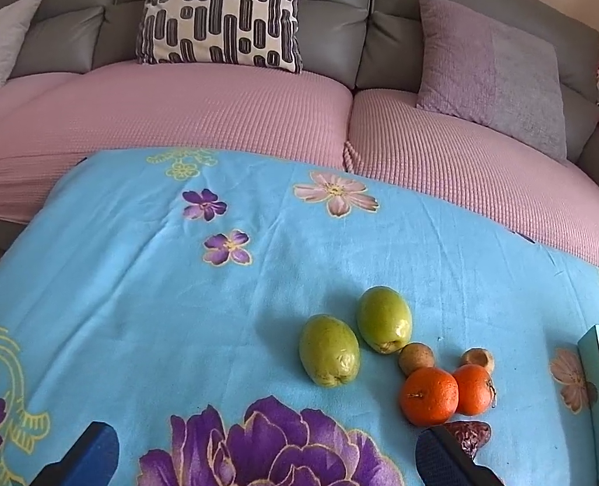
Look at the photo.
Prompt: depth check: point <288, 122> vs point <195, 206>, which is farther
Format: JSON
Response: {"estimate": "point <288, 122>"}

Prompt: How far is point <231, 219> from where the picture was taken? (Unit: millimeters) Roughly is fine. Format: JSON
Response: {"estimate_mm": 318}

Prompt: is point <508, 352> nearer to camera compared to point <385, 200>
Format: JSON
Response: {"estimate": true}

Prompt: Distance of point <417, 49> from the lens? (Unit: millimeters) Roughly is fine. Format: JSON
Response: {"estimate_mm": 809}

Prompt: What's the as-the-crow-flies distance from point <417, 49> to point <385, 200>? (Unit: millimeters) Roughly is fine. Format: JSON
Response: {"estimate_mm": 673}

